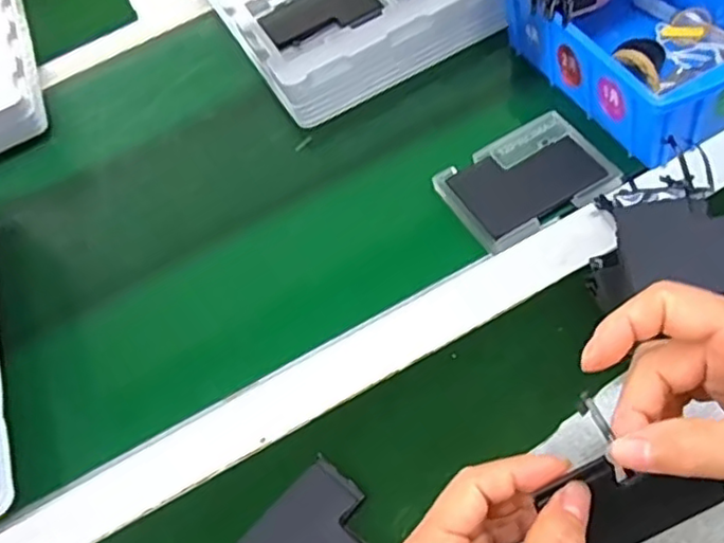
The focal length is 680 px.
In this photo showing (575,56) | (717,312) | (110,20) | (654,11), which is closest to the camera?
(717,312)

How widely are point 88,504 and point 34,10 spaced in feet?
1.863

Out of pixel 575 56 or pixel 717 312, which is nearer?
pixel 717 312

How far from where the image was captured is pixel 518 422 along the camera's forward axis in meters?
0.363

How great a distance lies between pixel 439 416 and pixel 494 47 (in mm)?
320

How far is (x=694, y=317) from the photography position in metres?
0.236

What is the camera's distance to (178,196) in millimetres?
550

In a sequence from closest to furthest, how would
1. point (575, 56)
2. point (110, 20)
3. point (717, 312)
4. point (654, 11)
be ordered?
1. point (717, 312)
2. point (575, 56)
3. point (654, 11)
4. point (110, 20)

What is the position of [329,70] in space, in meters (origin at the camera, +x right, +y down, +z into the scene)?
(-0.019, -0.145, 0.531)

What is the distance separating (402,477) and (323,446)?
4.9 cm

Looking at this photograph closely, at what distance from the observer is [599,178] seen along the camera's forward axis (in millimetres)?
435

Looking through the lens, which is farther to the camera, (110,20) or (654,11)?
(110,20)

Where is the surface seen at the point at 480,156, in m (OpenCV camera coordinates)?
(0.085, -0.078, 0.476)

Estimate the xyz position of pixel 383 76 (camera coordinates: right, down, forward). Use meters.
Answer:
(0.021, -0.146, 0.543)

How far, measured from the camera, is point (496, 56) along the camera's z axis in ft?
1.806

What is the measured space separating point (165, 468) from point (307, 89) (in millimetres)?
286

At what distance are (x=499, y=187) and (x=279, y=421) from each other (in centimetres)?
20.7

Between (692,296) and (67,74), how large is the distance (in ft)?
2.024

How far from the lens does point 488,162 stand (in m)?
0.470

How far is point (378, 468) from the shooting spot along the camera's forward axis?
0.359m

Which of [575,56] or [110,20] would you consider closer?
[575,56]

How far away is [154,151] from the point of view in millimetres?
579

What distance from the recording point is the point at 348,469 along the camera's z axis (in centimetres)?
36.1
